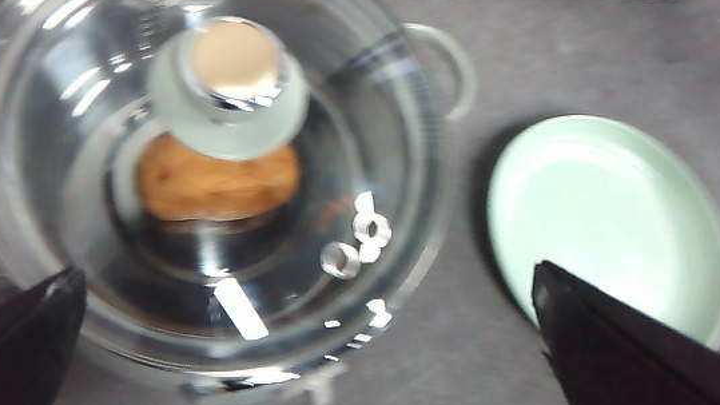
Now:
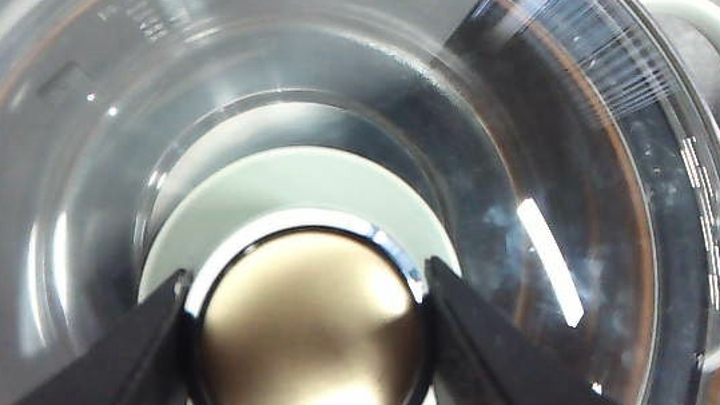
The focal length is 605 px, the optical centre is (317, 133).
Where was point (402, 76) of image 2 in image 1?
hidden
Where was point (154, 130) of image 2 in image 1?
[135, 90]
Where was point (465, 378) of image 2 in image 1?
on the gripper
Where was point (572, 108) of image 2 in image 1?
[376, 75]
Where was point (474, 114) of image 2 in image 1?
[333, 113]
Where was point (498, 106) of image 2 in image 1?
[344, 95]
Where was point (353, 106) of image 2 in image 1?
hidden
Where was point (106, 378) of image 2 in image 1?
on the gripper
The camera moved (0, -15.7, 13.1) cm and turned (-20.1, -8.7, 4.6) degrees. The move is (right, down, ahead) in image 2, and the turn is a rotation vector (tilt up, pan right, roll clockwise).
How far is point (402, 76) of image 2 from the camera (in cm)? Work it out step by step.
Match in image 1: hidden, so can't triangulate
Depth ~ 27.2 cm
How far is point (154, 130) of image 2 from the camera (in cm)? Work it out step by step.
Match in image 1: (135, 90)
Lens distortion: small
Corrected for the turn = (135, 90) rotated by (20.1, 8.7, -4.6) degrees = (209, -120)
Shift in y = -120 - 130 = -250 px
Pixels from centre = -120 - 133 = -253 px
Depth = (focal length * move down - pixels from centre * move ahead) / shift = (605 * (-15.7) - (-253) * 13.1) / (-250) = (-9498.5 - (-3314.3)) / (-250) = -6184.2 / (-250) = 24.7 cm
